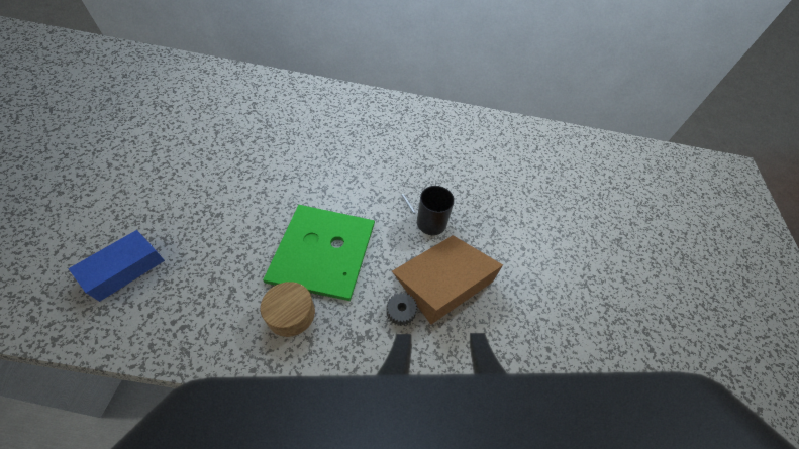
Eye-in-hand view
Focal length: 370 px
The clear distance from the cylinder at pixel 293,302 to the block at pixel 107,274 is 0.142 metres.
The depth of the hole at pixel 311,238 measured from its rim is 0.003 metres.
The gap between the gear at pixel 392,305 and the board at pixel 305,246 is 0.044 metres.
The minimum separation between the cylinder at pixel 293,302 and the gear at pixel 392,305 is 0.081 metres.
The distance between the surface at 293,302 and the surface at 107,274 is 0.202 metres.
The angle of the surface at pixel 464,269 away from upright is 61 degrees.
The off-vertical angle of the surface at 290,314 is 90 degrees.
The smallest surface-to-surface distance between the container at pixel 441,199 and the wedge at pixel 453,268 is 0.011 metres.
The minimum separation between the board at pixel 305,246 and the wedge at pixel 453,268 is 0.038 metres.
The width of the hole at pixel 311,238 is 0.019 metres.
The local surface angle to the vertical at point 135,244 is 90 degrees.
